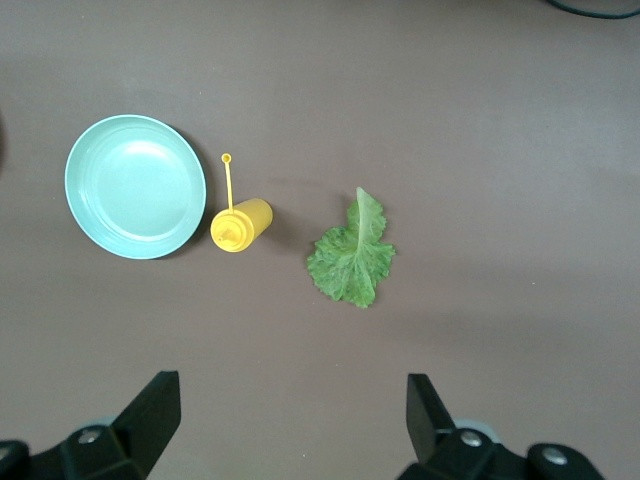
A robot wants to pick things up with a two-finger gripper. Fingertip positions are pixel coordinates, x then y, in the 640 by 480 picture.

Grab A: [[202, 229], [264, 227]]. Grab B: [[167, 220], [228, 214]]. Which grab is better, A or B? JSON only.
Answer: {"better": "A", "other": "finger_hits_object"}

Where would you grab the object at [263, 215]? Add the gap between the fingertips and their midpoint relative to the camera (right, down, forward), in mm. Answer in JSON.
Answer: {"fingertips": [[201, 221], [266, 226]], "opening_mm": 73, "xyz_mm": [-98, -20, 429]}

